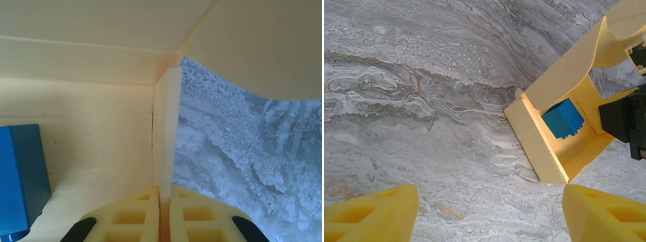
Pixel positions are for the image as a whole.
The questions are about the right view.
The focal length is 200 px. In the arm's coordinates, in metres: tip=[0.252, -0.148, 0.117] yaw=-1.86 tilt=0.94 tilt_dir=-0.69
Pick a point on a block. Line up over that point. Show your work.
Block: at (564, 118)
Spot straight below the gripper: (435, 198)
Offset right in the picture ≈ 0.140 m
Offset up in the picture ≈ 0.094 m
Picture right, in the arm's axes = (cos(yaw), sin(yaw)) = (cos(-1.86), sin(-1.86)) = (-0.285, -0.958)
Picture up, in the arm's axes = (-sin(yaw), cos(yaw)) = (0.958, -0.285)
Move = offset right × picture right + offset up × picture up = 0.140 × (-0.285, -0.958) + 0.094 × (0.958, -0.285) = (0.050, -0.161) m
Goal = tip + move = (0.252, -0.148) + (0.050, -0.161) = (0.302, -0.309) m
Length of the move = √(0.050² + (-0.161)²) = 0.169 m
Lined up before the move (within 0.02 m)? 0.169 ≥ 0.02, so no
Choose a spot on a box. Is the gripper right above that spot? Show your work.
Box: at (545, 151)
Spot straight below the gripper: (435, 198)
Offset right in the picture ≈ 0.106 m
Offset up in the picture ≈ 0.049 m
Picture right, in the arm's axes = (cos(yaw), sin(yaw)) = (cos(-1.86), sin(-1.86)) = (-0.285, -0.958)
Picture up, in the arm's axes = (-sin(yaw), cos(yaw)) = (0.958, -0.285)
Move = offset right × picture right + offset up × picture up = 0.106 × (-0.285, -0.958) + 0.049 × (0.958, -0.285) = (0.017, -0.116) m
Goal = tip + move = (0.252, -0.148) + (0.017, -0.116) = (0.269, -0.264) m
Length of the move = √(0.017² + (-0.116)²) = 0.117 m
Lined up (within 0.02 m)? 0.117 ≥ 0.02, so no
